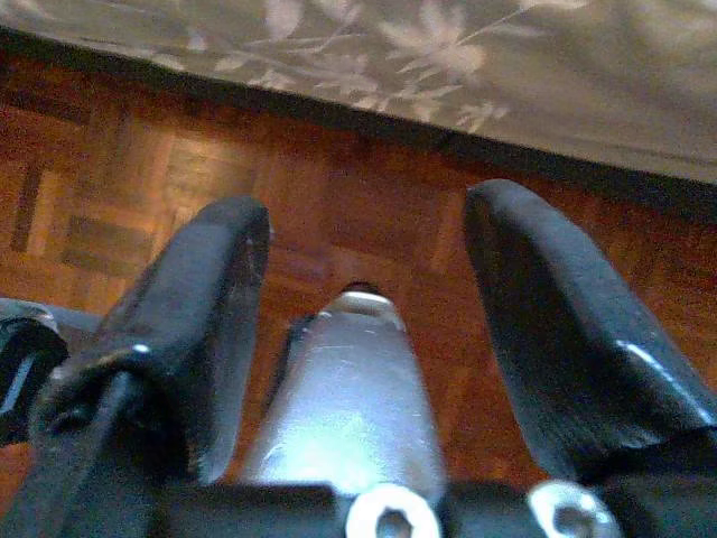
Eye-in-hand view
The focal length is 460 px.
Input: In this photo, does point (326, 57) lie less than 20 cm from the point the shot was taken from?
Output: no
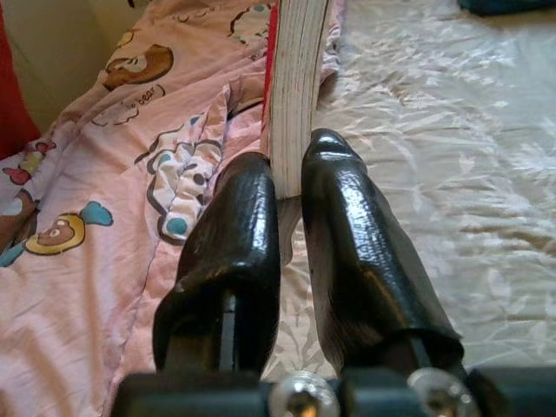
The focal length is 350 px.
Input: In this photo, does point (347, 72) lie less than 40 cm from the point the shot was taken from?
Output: no
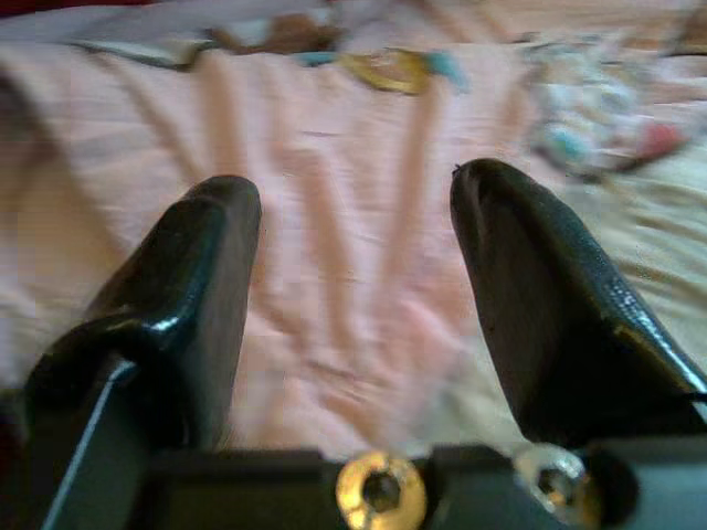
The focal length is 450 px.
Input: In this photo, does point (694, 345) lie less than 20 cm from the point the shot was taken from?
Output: no
